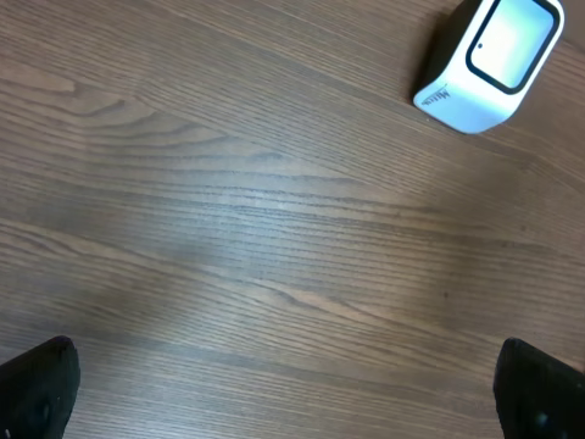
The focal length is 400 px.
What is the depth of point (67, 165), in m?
0.326
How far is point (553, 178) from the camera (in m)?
0.481
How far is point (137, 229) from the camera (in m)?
0.341
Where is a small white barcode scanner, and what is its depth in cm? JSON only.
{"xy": [501, 34], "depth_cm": 36.4}
